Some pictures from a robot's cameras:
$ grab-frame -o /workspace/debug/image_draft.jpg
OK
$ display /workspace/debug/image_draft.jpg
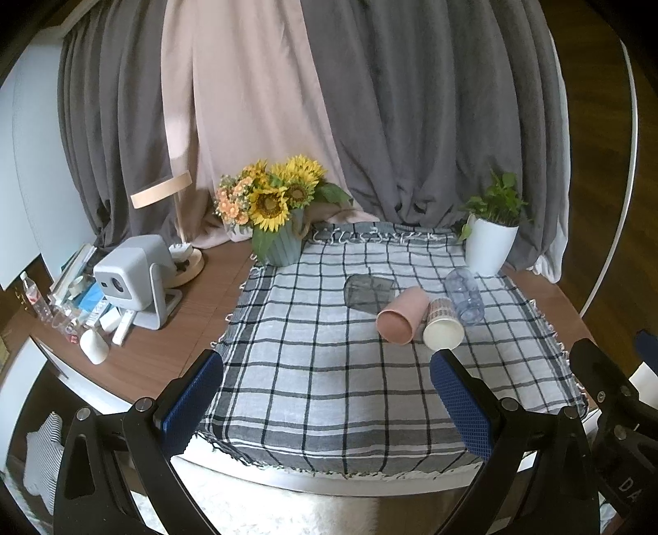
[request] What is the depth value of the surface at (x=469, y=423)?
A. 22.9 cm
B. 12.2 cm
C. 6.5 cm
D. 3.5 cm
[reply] C
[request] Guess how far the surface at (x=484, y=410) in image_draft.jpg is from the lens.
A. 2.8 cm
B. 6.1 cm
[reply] B
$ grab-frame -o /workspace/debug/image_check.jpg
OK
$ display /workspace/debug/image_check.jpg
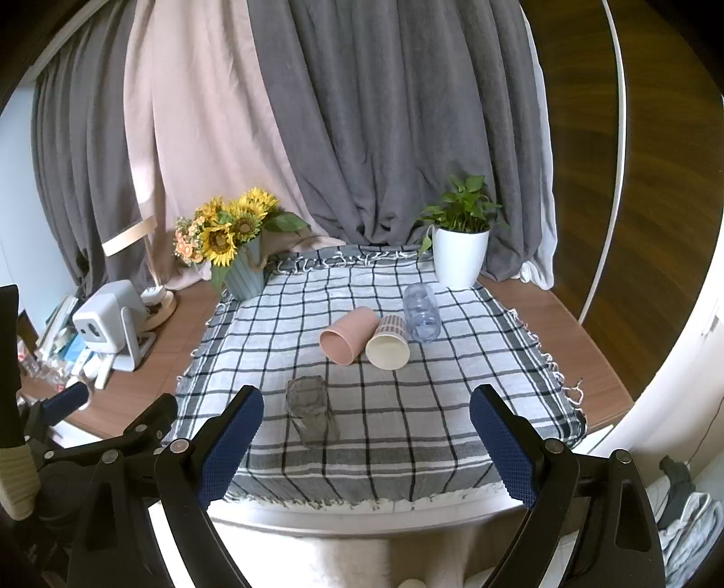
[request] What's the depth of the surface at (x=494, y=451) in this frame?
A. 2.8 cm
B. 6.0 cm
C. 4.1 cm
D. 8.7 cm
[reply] D
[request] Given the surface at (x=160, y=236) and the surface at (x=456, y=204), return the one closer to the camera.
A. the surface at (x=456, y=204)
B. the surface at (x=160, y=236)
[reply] A
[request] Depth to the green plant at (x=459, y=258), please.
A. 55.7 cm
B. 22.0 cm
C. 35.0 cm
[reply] A
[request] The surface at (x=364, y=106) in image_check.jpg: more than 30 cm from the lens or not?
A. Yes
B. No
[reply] A
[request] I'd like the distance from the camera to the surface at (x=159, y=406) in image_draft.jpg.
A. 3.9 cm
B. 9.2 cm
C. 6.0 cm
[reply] C
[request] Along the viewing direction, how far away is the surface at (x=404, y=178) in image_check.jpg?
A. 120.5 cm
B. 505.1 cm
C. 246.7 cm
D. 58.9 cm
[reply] D
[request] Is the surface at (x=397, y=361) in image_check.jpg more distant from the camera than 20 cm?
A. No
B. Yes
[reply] B
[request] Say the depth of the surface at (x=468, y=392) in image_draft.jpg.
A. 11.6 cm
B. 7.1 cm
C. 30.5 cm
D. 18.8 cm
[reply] B
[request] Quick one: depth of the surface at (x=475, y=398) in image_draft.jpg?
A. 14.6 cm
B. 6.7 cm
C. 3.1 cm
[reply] B
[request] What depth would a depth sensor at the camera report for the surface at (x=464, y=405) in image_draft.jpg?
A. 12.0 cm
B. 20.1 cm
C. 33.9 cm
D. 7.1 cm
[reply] D
